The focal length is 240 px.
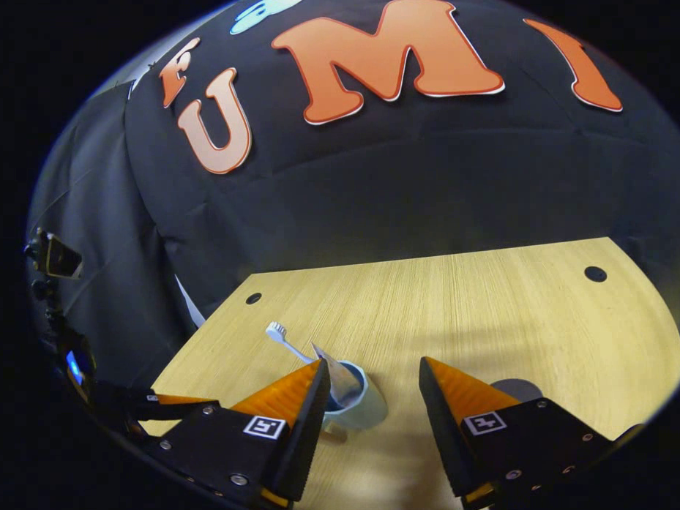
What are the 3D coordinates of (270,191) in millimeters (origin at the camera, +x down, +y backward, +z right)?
(-182, -557, -179)

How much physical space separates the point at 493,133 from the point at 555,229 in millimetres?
273

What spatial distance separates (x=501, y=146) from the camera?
0.297 m

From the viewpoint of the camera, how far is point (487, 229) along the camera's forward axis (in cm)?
42.3

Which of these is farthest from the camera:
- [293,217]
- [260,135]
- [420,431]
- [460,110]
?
[293,217]

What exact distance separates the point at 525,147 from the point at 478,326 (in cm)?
37.4

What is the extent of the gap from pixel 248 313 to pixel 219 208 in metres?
0.376

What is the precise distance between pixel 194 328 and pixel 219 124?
0.909 m

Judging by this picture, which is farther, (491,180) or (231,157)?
(231,157)

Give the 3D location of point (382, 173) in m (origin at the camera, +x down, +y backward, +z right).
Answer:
(-0.183, -0.434, 0.080)

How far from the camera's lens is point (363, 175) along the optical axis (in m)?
0.450

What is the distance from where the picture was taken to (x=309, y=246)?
643 mm

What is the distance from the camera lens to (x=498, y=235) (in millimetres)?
420

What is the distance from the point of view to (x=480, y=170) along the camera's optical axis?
1.138 feet

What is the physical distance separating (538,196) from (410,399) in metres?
0.465

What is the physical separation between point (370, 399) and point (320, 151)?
0.485 metres

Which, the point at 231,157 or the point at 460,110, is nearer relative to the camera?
the point at 460,110

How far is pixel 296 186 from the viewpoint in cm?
52.2

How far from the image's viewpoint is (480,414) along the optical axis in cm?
6.2

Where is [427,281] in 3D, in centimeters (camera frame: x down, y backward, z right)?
(6.4, -47.3, 18.5)

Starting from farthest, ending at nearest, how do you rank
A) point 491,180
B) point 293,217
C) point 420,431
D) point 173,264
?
point 173,264 > point 293,217 > point 491,180 > point 420,431

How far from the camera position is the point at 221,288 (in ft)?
2.728

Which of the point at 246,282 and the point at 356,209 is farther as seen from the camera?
the point at 246,282
